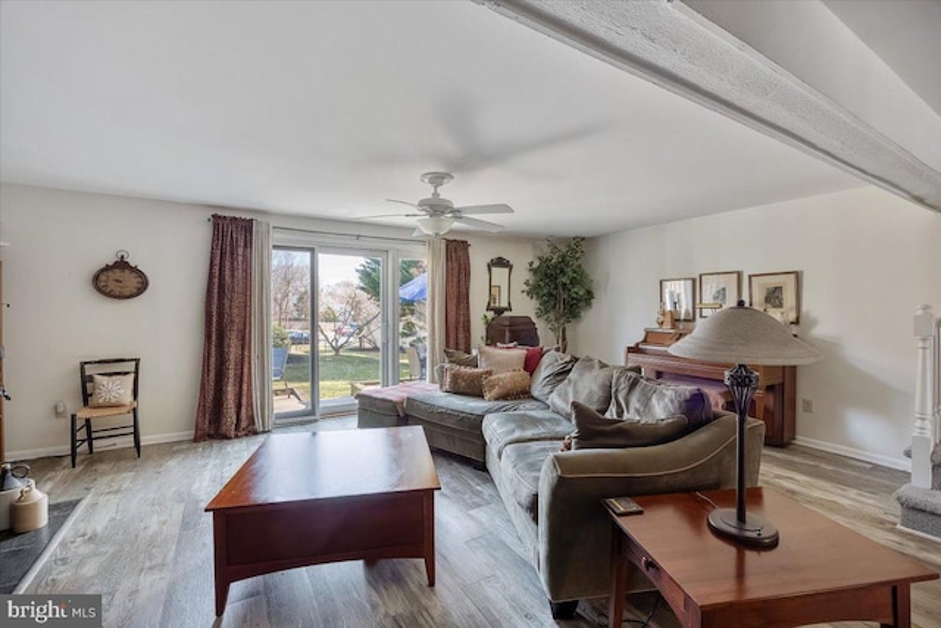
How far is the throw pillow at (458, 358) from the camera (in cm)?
417.2
